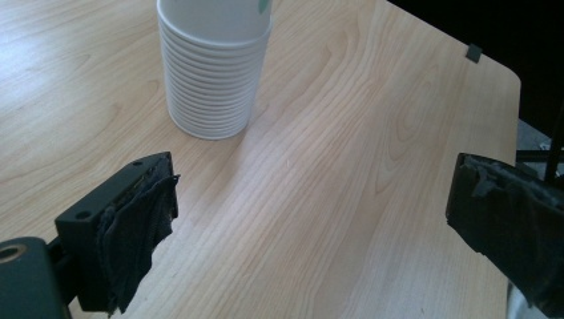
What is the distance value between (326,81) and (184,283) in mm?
243

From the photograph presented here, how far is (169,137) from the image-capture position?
0.235m

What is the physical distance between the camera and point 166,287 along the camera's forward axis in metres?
0.177

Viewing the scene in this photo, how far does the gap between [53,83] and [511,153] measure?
46.6 cm

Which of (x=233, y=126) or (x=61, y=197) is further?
(x=233, y=126)

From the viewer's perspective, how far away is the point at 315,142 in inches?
10.58

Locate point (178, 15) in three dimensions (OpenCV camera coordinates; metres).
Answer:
(-0.057, -0.080, 0.159)

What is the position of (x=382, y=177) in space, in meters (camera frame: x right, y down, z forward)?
(0.092, 0.016, 0.266)

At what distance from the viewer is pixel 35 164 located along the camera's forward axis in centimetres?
19.8

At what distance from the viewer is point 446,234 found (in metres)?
0.249

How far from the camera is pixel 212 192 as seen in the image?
21.9 cm

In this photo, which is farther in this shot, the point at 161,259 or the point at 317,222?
the point at 317,222

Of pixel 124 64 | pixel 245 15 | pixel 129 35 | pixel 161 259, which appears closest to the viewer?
pixel 245 15

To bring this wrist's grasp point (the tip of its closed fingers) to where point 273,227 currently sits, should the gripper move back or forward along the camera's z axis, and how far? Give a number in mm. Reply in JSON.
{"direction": "forward", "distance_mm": 101}

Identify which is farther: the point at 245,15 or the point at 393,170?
the point at 393,170

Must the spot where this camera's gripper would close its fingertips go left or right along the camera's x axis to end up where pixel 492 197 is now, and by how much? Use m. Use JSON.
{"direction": "right", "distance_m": 0.038}

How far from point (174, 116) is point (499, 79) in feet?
1.478

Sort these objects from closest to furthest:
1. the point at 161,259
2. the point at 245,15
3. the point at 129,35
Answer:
1. the point at 245,15
2. the point at 161,259
3. the point at 129,35

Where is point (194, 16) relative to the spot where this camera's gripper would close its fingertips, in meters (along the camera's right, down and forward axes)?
(-0.057, -0.085, 0.043)

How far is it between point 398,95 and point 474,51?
21.2 cm

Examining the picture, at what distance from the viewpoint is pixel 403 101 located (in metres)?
0.334

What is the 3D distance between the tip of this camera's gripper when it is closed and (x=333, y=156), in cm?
15.7

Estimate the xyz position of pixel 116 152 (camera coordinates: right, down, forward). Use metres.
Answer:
(-0.125, -0.006, 0.217)

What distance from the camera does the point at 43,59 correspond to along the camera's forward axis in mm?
247

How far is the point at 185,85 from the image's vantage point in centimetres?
19.8

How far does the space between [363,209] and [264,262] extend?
0.096 m

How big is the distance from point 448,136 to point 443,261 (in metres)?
0.149
